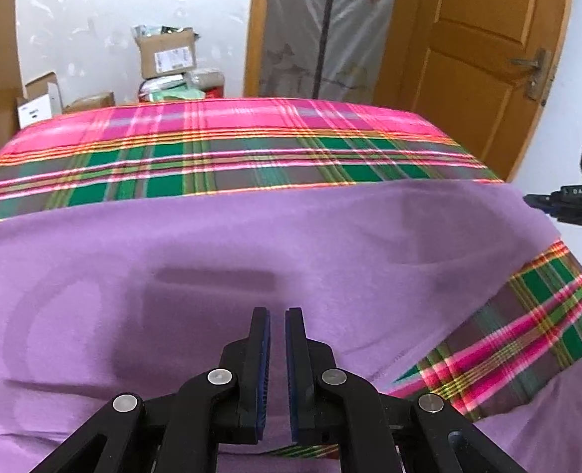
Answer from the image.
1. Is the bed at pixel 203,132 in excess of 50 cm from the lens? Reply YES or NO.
NO
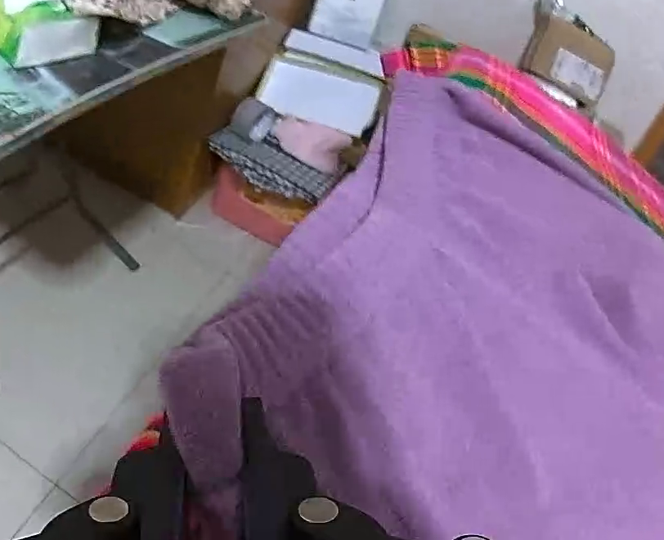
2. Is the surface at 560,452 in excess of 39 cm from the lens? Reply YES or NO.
NO
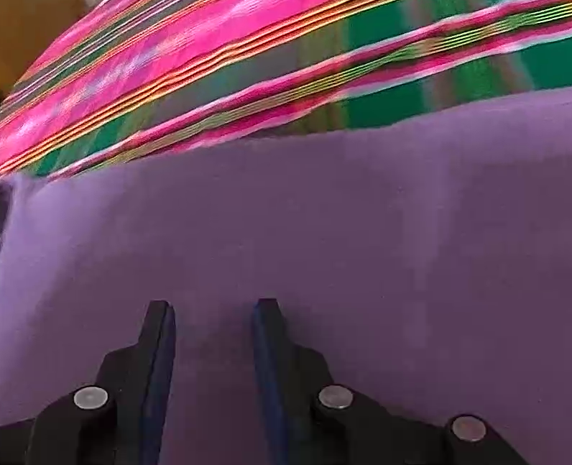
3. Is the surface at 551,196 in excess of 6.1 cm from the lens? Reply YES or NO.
YES
